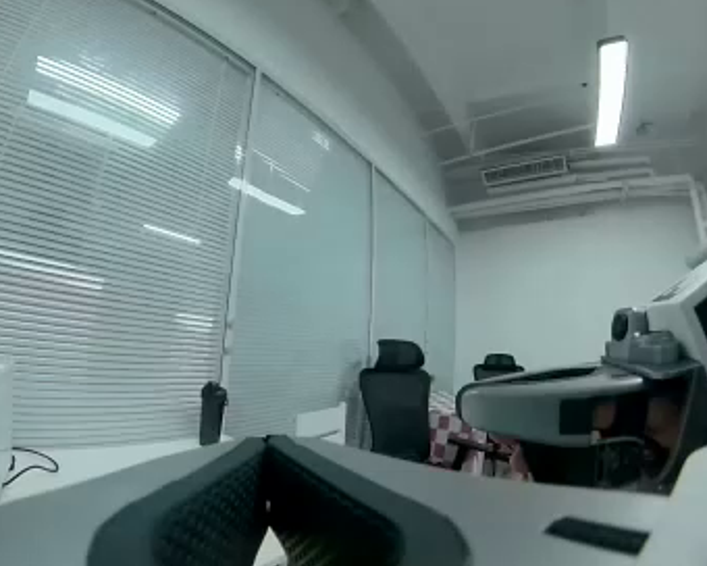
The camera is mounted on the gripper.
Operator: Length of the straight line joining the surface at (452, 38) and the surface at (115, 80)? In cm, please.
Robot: About 251.6 centimeters.
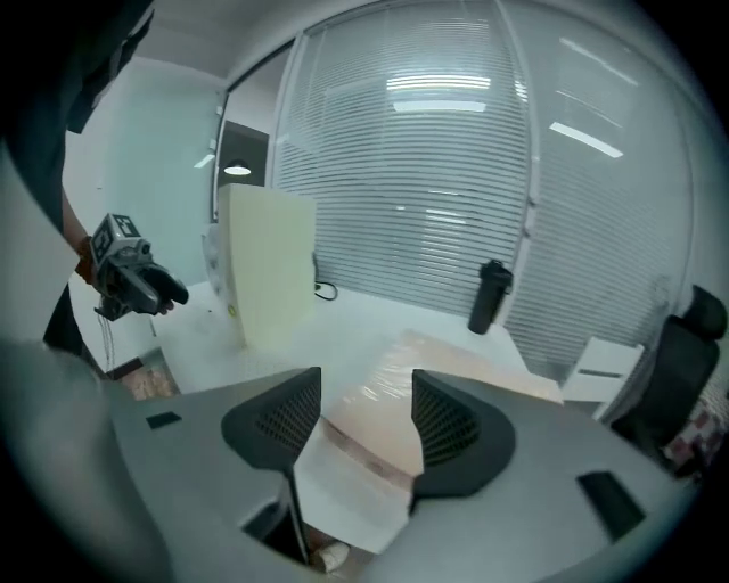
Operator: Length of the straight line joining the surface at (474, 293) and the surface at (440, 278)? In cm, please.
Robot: About 12.8 centimeters.
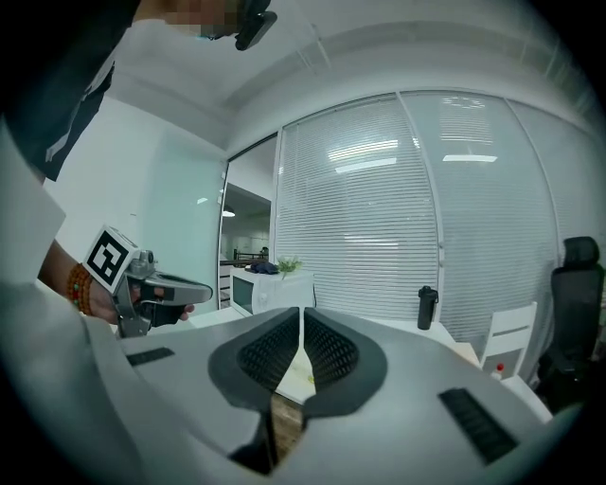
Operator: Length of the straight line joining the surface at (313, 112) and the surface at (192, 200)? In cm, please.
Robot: About 154.7 centimeters.
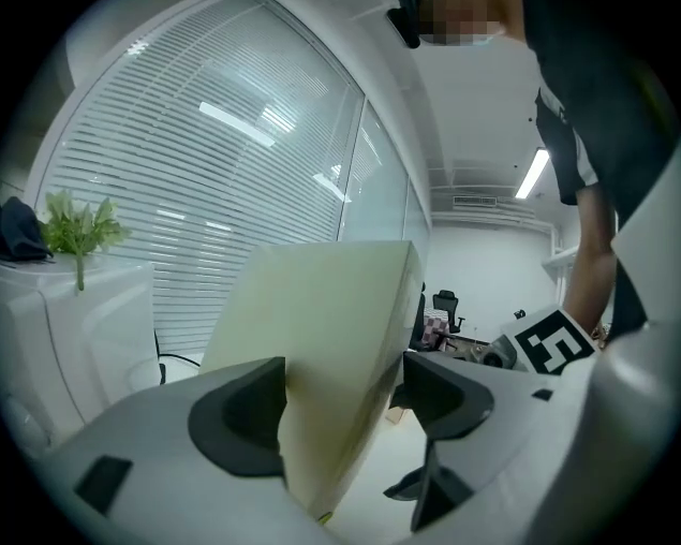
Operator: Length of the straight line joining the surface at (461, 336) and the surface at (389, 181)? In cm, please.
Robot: About 326.3 centimeters.
